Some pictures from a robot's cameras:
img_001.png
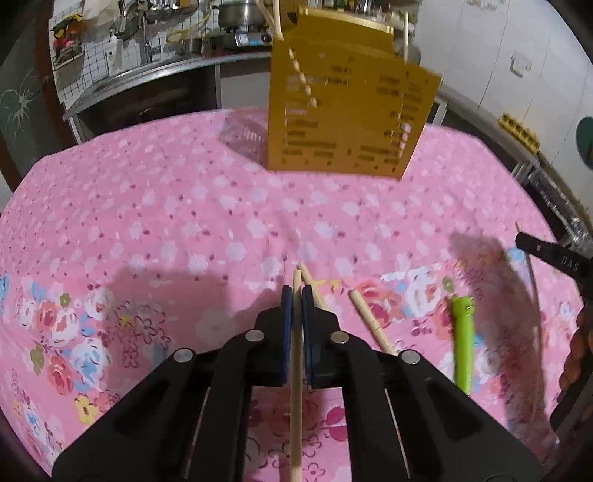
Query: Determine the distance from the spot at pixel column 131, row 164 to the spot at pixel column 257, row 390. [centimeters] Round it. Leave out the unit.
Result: 26
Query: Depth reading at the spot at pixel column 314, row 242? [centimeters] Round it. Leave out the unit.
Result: 17
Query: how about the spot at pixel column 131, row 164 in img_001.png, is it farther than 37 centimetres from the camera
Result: no
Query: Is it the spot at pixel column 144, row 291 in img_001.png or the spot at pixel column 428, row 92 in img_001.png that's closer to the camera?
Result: spot at pixel column 144, row 291 in img_001.png
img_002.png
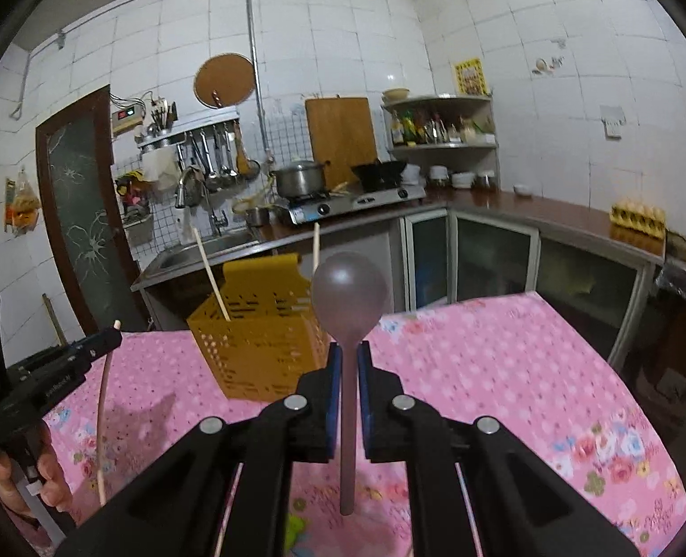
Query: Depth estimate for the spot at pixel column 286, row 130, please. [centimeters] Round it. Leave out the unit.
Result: 143
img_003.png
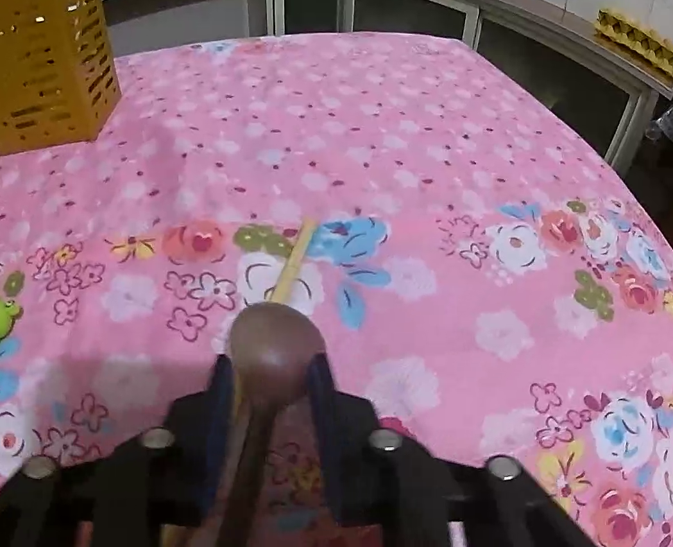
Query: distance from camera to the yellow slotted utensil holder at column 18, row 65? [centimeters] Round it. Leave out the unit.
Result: 17
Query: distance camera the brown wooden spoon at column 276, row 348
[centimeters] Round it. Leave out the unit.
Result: 13
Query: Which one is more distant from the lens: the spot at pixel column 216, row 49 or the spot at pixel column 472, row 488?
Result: spot at pixel column 216, row 49
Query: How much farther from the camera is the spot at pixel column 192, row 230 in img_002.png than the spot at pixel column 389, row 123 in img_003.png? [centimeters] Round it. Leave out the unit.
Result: 109
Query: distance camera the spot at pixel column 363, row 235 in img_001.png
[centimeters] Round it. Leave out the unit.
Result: 18
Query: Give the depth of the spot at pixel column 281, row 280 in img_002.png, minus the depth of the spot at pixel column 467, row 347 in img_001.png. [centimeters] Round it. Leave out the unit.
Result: 21
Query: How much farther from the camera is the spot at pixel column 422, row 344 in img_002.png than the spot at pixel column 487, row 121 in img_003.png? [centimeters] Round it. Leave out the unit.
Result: 11
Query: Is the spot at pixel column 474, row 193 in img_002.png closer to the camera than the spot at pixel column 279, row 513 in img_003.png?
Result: no
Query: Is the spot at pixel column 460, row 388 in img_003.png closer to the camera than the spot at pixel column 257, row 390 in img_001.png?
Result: no
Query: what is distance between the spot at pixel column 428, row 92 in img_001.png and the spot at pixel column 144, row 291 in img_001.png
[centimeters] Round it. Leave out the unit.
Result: 28
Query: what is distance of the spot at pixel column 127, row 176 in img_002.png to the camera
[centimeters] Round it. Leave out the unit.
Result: 100
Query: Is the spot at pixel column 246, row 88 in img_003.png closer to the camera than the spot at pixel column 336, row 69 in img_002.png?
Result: yes
